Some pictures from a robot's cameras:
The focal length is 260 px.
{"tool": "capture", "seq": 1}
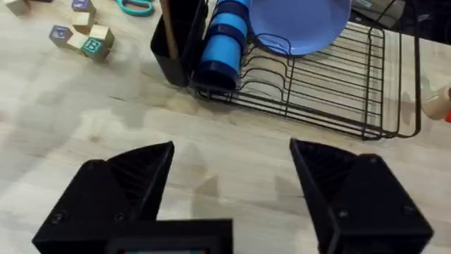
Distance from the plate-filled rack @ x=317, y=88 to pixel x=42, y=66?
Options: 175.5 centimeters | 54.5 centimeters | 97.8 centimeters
54.5 centimeters
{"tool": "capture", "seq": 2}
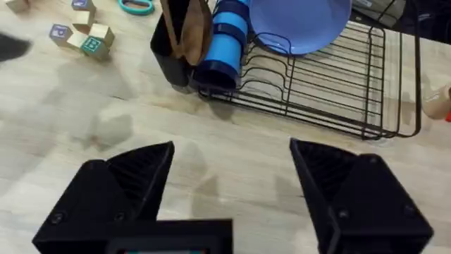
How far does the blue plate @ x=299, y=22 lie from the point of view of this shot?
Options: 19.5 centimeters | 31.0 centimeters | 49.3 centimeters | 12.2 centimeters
49.3 centimeters
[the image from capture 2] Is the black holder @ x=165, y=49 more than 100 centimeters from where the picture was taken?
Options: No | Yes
No
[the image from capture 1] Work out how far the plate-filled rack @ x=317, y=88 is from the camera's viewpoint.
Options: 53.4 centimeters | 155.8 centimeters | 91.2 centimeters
53.4 centimeters
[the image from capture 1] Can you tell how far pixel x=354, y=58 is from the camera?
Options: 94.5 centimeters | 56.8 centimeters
56.8 centimeters
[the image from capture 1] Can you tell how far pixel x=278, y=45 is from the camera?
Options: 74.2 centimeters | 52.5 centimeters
52.5 centimeters
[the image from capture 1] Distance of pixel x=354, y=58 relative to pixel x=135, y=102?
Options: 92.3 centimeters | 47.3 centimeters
47.3 centimeters
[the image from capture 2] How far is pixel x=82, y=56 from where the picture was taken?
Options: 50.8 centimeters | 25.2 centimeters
50.8 centimeters
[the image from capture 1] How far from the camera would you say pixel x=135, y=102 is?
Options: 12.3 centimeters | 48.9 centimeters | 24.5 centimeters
48.9 centimeters
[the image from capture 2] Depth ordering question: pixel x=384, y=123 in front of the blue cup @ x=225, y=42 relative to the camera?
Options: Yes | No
No
